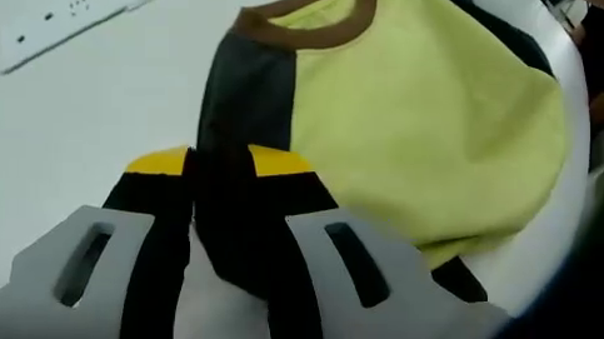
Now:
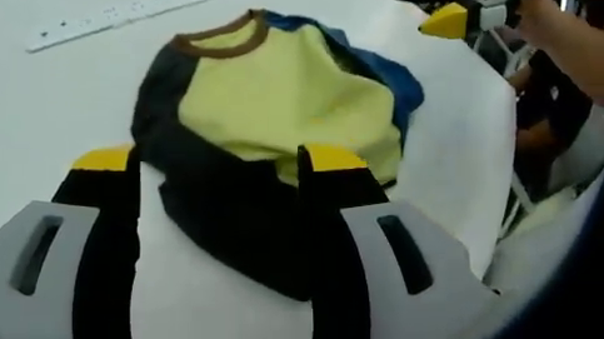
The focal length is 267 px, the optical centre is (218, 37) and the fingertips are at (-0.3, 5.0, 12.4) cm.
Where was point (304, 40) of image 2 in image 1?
[433, 3]
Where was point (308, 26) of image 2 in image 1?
out of view
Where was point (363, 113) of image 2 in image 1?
[545, 124]
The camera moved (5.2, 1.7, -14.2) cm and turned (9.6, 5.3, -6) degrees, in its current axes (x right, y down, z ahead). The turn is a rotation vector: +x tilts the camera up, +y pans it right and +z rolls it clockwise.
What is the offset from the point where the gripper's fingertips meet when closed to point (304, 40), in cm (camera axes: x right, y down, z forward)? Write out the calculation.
Match in image 1: (433, 3)
Lens distortion: too large to triangulate
Depth ~ 32.1 cm
Right of the camera ~ 10.8 cm
Down from the camera ~ 0.4 cm
Offset = (right, down, depth) - fingertips = (10.8, 0.4, 32.1) - (-0.3, 5.0, 12.4) = (11.1, -4.6, 19.7) cm
Between the fingers? no
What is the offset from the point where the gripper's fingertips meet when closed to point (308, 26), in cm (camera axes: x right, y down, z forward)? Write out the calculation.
Match in image 1: out of view, so can't triangulate
Depth ~ 34.5 cm
Right of the camera ~ 12.2 cm
Down from the camera ~ -1.4 cm
Offset = (right, down, depth) - fingertips = (12.2, -1.4, 34.5) - (-0.3, 5.0, 12.4) = (12.5, -6.4, 22.1) cm
Between the fingers? no
